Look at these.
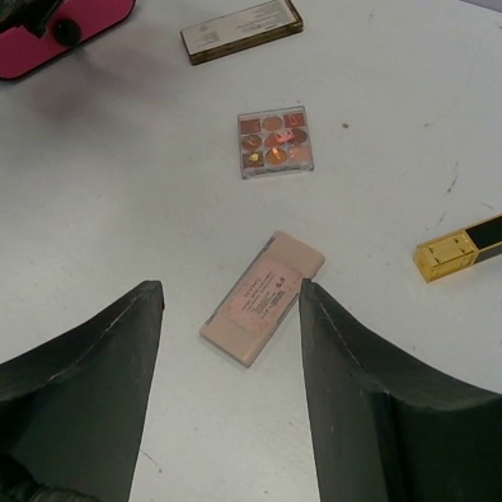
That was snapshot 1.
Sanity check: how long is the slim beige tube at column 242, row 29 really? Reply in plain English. It comes to about 12.6 cm.
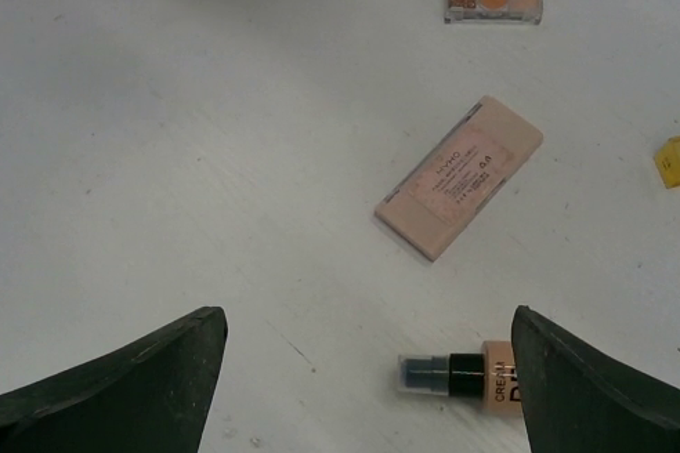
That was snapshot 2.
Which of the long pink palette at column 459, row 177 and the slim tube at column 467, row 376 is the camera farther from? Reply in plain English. It's the long pink palette.
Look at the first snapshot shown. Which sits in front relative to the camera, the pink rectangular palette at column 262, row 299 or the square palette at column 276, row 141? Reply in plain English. It looks like the pink rectangular palette is nearer.
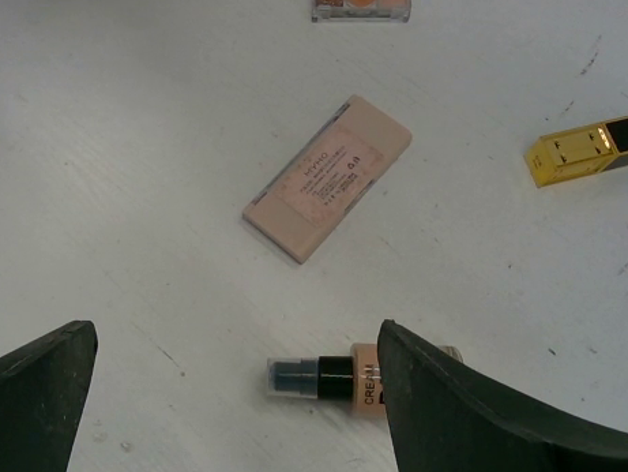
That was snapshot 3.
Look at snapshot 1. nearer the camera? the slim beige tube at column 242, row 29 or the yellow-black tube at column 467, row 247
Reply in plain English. The yellow-black tube.
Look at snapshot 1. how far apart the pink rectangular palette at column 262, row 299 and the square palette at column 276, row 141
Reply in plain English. 15.9 cm or so.
